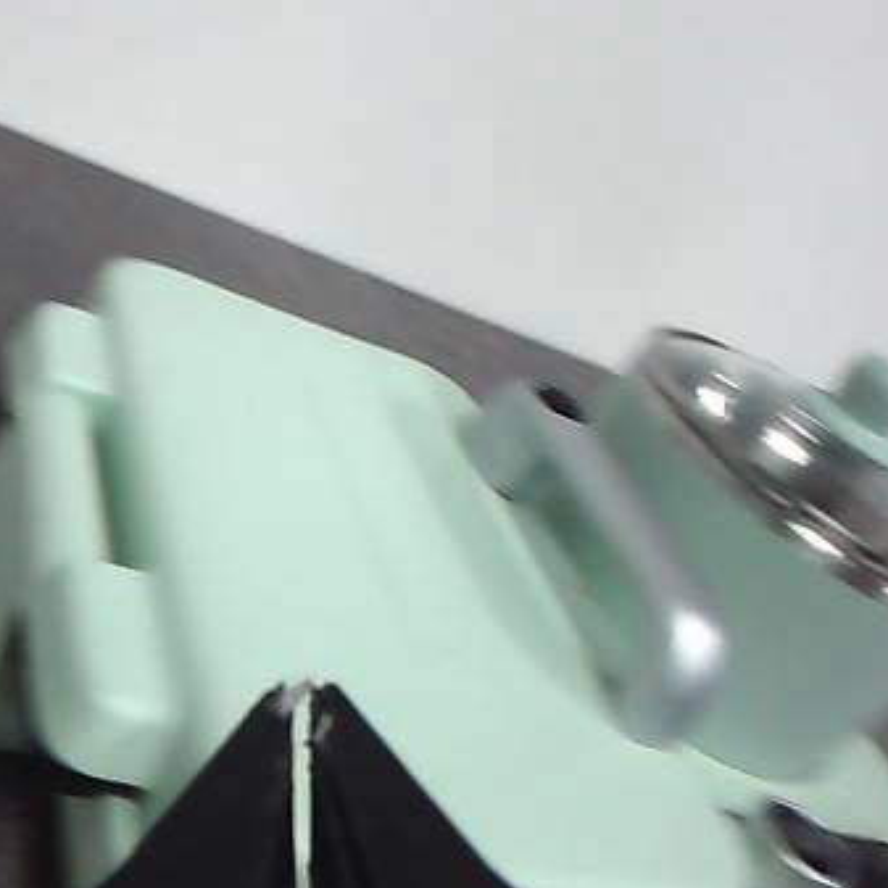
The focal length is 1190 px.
**Question:** By how much, and which way, is the lid at x=812, y=457 off to the side of the gripper (inches)? Number only. Count right as positive.
**Answer:** +7.1

**Question:** What's the z-distance of the lid at x=812, y=457 from the camera (inches)? Number only.
**Answer:** 16.7

